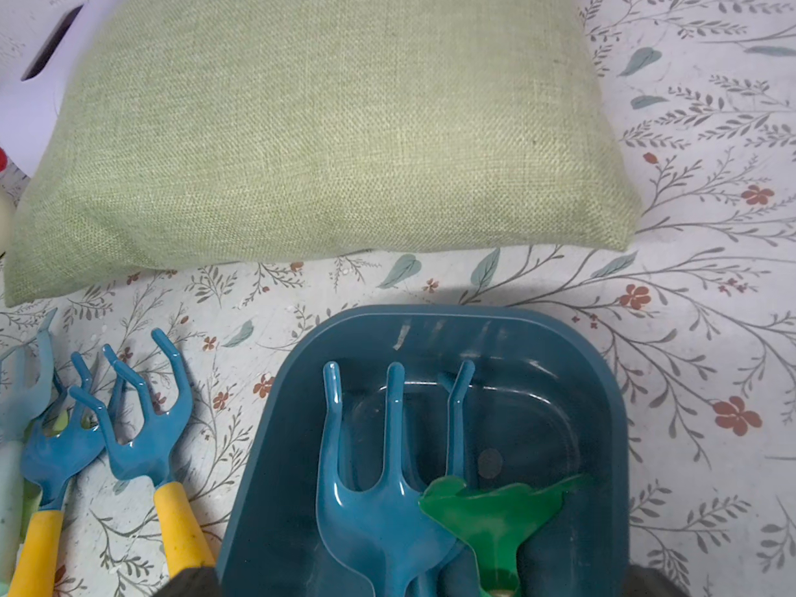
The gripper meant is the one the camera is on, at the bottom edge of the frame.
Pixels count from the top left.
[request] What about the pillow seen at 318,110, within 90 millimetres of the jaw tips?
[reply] no
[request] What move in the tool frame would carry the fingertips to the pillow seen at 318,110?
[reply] left: 53 millimetres, up: 90 millimetres, forward: 185 millimetres
